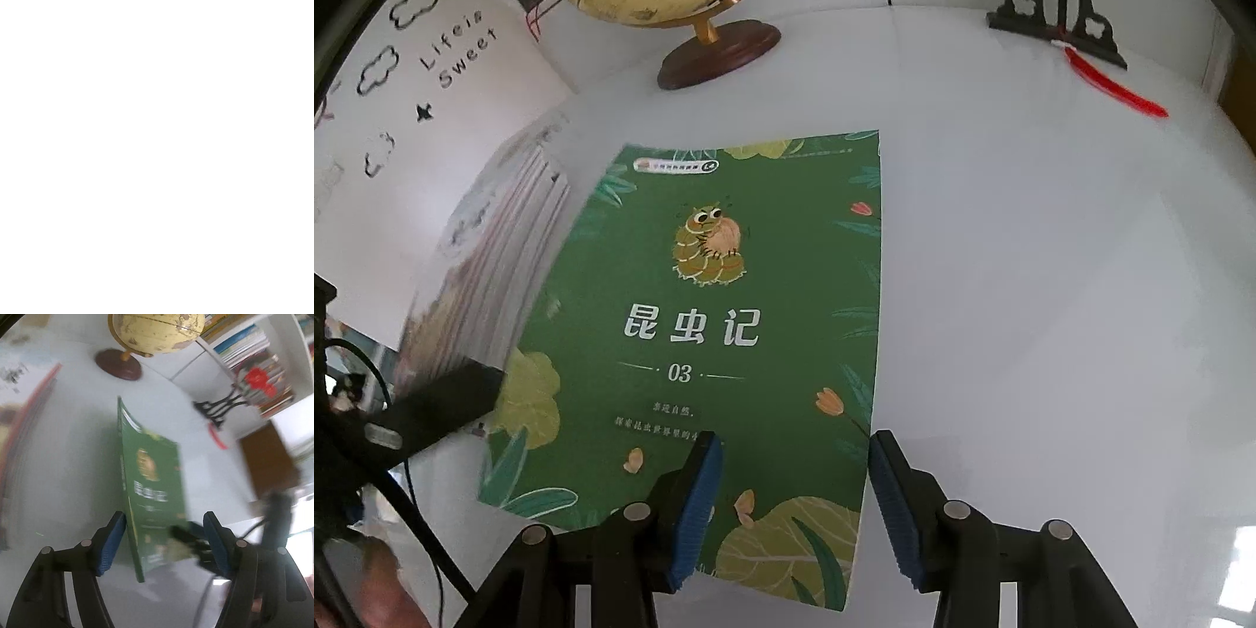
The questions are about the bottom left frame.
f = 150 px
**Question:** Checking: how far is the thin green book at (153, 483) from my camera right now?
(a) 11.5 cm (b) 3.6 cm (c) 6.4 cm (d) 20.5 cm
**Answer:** (d) 20.5 cm

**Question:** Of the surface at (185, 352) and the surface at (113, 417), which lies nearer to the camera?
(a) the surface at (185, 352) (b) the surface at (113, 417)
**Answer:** (b) the surface at (113, 417)

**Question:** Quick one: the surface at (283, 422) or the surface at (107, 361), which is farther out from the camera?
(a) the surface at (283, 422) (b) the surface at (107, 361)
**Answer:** (a) the surface at (283, 422)

